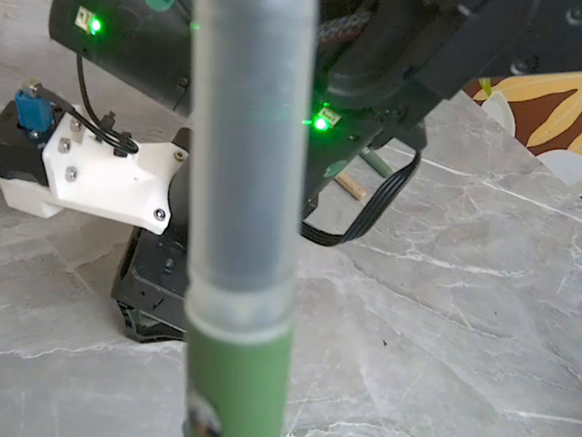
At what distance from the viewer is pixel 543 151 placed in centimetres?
70.9

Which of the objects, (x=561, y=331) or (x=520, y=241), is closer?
(x=561, y=331)

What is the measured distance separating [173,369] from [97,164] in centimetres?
13.5

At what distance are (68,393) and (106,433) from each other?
30mm

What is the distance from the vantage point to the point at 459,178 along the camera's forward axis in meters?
0.564

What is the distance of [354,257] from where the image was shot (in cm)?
42.9

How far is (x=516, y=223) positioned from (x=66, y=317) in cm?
45.9

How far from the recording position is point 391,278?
43.4cm

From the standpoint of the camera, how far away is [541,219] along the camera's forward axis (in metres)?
0.583

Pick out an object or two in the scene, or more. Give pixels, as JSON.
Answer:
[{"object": "green pen", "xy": [238, 430]}]

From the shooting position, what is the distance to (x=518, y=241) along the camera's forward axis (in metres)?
0.542

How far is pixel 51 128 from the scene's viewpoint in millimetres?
230

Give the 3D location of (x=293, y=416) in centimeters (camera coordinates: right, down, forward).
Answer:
(-0.1, 11.8, 32.6)

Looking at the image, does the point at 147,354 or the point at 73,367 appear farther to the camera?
the point at 147,354

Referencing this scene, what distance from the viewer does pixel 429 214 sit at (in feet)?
1.659

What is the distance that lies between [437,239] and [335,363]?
181 mm

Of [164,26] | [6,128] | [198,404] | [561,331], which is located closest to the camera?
[198,404]

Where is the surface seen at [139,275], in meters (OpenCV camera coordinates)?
(-0.075, 0.026, 0.234)
